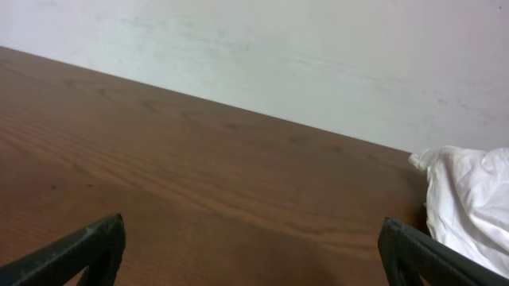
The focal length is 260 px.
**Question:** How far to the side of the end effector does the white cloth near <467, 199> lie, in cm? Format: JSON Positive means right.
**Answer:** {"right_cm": 24.8}

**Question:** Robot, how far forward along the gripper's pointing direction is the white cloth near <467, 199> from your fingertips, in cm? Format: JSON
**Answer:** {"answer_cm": 17.2}

